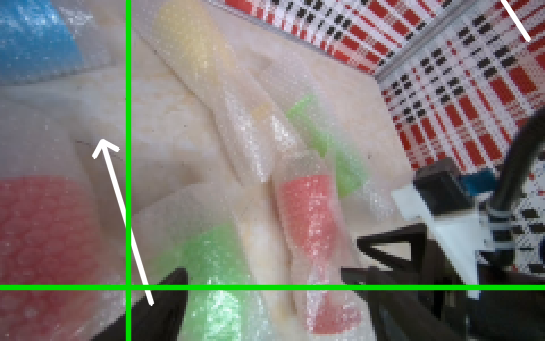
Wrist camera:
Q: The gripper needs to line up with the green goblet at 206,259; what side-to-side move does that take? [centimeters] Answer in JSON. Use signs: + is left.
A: {"left_cm": 5.8}
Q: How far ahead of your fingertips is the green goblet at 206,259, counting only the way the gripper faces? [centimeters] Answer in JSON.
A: {"estimate_cm": 4.9}
